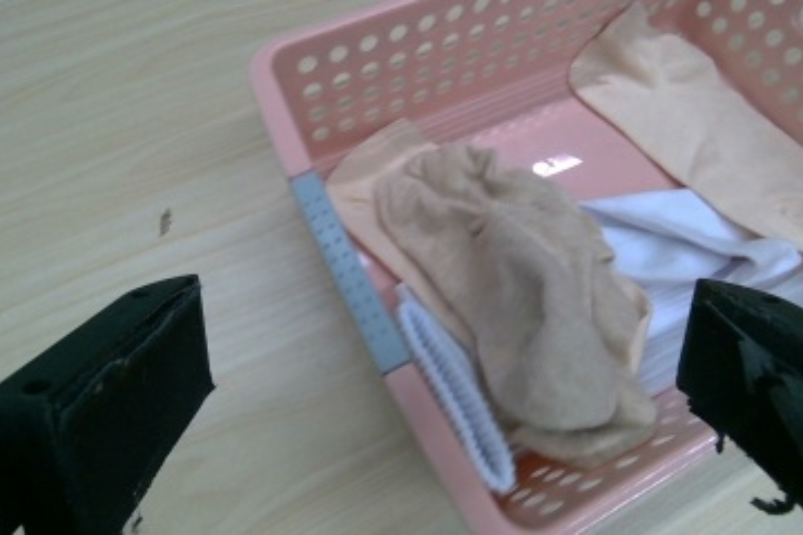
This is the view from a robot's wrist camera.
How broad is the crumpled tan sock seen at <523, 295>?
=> 3 inches
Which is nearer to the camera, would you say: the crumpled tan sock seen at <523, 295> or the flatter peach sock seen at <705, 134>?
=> The crumpled tan sock
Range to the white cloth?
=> 9 inches
